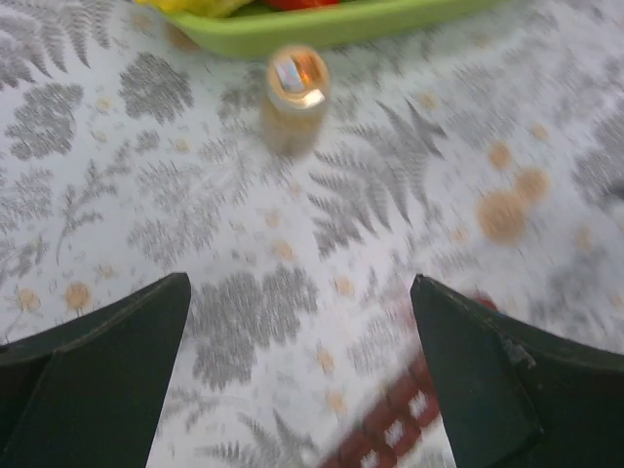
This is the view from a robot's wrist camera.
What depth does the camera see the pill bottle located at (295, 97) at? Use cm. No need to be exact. 23 cm.
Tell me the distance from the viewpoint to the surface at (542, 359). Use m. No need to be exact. 0.07 m.
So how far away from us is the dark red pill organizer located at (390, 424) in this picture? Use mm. 289 mm.
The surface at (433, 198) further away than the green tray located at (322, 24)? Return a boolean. True
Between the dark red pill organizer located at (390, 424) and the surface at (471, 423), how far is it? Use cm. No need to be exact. 21 cm.
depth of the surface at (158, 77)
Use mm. 317 mm.
